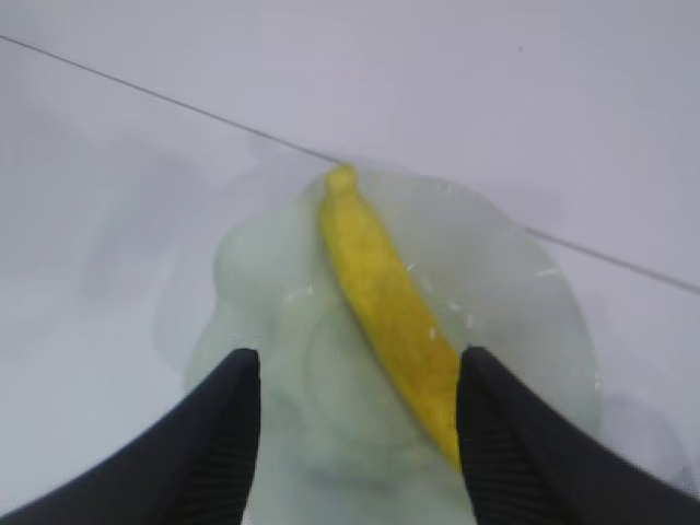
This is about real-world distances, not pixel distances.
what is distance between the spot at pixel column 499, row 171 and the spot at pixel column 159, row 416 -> Somewhere around 11.0 inches.
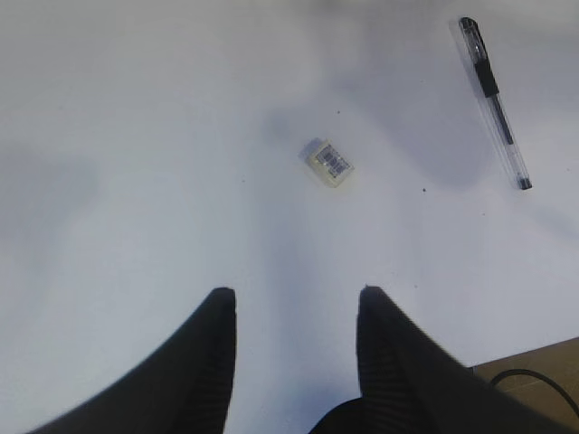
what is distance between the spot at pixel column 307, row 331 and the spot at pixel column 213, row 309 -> Somewhere around 9.8 inches.
